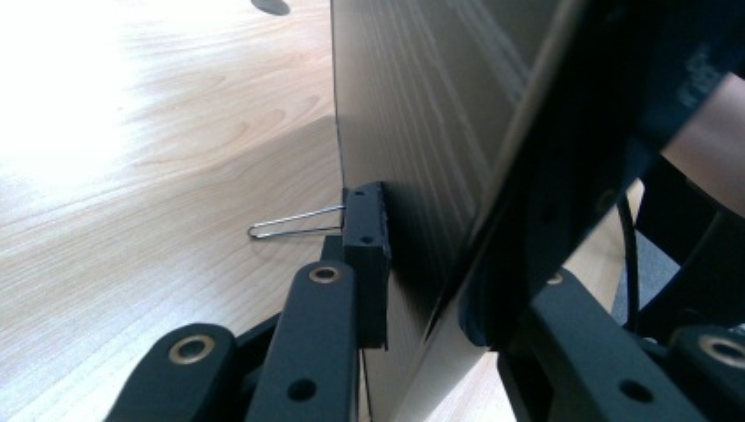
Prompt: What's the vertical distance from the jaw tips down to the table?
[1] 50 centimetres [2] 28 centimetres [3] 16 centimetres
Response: [3] 16 centimetres

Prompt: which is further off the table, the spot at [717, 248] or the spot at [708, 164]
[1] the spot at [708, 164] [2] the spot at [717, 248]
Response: [1] the spot at [708, 164]

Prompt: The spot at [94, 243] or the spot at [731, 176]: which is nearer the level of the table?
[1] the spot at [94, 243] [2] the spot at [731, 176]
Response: [1] the spot at [94, 243]

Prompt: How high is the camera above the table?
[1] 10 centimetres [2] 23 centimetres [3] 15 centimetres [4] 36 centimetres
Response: [2] 23 centimetres

